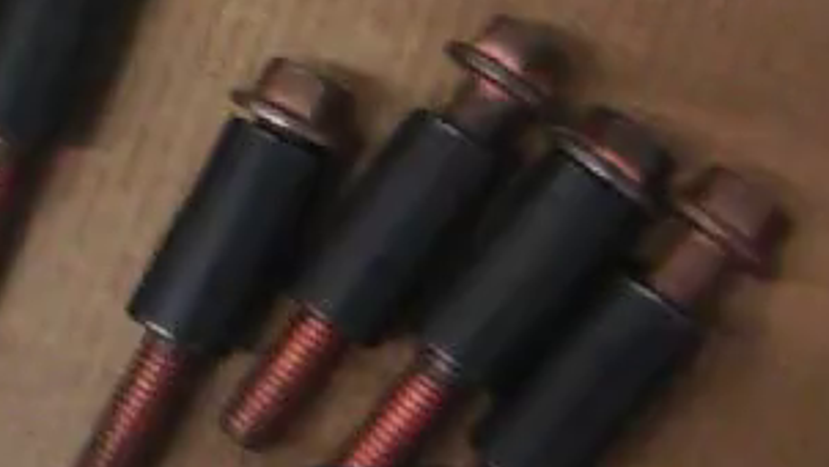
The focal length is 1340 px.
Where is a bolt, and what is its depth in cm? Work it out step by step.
Position in the image: (435, 171)
Endpoints: (236, 441), (535, 23)
Apparent span = sqrt((535 - 236)**2 + (441 - 23)**2) = 514 px
True span ~ 7.8 cm
Depth = focal length * true span / apparent span = 1340 * 7.8 / 514 = 20.3 cm
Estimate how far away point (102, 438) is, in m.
0.210
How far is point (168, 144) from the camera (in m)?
0.217
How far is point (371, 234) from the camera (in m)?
0.198
